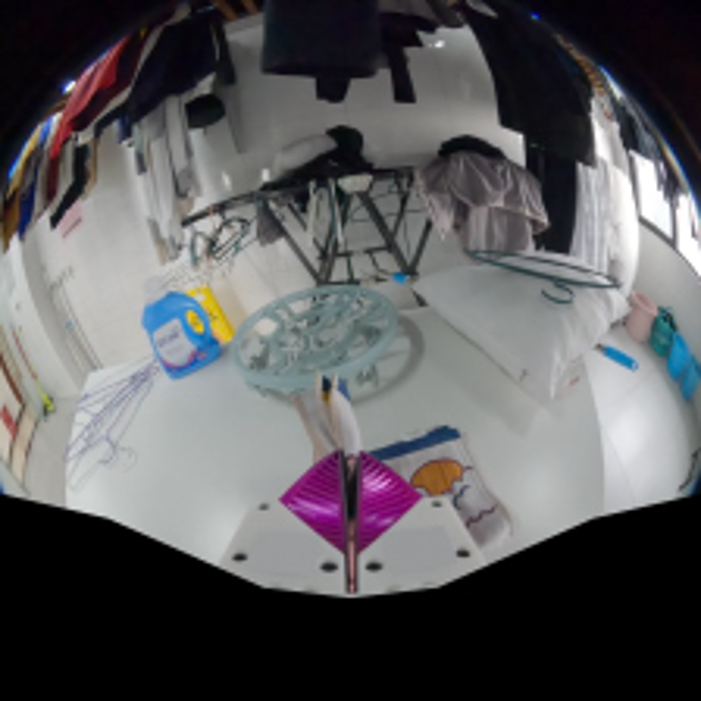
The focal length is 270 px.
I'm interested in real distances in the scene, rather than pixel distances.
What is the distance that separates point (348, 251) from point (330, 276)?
0.43m

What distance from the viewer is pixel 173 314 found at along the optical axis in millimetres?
479

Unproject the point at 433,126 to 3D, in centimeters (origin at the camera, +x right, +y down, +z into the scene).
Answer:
(47.5, -128.2, 111.6)

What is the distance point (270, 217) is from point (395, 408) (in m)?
0.93

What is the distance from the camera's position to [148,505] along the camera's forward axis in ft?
0.92

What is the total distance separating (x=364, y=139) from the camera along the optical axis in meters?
0.97

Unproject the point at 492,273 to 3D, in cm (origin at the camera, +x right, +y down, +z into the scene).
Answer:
(26.0, -13.8, 44.0)

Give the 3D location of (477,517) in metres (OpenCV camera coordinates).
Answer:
(0.141, 0.188, 0.238)

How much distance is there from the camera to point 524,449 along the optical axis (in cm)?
30.1

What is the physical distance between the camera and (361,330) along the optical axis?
0.51 metres

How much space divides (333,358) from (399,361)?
120 mm

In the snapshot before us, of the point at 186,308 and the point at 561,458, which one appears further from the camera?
the point at 186,308

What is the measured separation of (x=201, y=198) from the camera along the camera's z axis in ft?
3.96

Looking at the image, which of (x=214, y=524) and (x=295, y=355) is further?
(x=295, y=355)

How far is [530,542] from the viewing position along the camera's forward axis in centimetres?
19.4

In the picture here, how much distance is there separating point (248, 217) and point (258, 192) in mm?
149

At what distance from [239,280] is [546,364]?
67.37 inches

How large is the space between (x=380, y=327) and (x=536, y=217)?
0.95 m

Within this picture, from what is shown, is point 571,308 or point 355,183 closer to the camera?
point 571,308

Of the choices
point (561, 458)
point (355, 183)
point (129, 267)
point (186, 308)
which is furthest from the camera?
point (129, 267)

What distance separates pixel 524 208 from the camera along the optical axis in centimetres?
82.4

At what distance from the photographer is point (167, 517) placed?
26.8 centimetres

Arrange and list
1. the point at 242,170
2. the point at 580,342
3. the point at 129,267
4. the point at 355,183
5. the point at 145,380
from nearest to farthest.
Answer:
the point at 580,342, the point at 145,380, the point at 355,183, the point at 242,170, the point at 129,267
